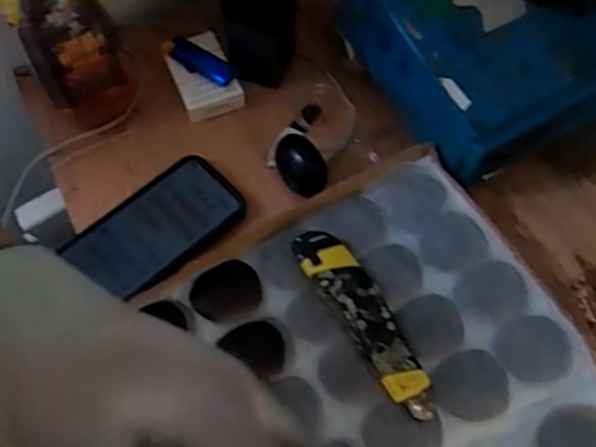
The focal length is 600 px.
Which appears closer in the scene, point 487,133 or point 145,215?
point 487,133

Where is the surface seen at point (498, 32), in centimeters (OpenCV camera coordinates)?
(16.6, -15.8, 49.4)

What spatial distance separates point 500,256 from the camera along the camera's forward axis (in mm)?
480

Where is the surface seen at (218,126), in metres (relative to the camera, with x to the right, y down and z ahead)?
(-0.079, -0.097, 0.595)

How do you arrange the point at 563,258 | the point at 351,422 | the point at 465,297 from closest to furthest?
1. the point at 351,422
2. the point at 465,297
3. the point at 563,258

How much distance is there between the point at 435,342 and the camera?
17.72 inches

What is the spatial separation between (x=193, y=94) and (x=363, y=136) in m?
0.170

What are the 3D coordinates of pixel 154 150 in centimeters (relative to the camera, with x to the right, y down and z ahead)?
(-14.1, -7.2, 58.5)

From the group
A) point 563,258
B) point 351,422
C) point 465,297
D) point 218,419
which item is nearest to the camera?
point 218,419

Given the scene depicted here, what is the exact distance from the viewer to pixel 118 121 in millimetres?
581

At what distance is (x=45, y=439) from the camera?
7.82 inches

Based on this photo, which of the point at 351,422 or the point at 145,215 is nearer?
the point at 351,422

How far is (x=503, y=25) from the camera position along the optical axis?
0.496m

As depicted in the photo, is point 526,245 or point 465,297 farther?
point 526,245

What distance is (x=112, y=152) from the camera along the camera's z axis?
58.2cm

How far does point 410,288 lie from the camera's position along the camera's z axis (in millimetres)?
473

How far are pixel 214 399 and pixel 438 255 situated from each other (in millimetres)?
315

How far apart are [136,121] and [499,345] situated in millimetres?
395

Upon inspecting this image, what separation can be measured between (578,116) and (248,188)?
0.985ft

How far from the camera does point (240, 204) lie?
1.740ft

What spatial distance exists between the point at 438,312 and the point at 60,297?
30.0cm

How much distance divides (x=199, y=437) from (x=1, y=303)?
0.313 feet

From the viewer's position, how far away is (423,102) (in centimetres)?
50.0
